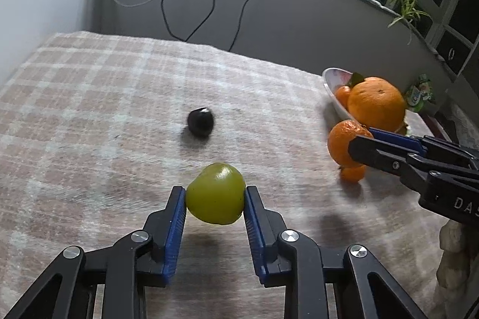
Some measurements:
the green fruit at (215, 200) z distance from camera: 11 centimetres
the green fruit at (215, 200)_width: 3 centimetres
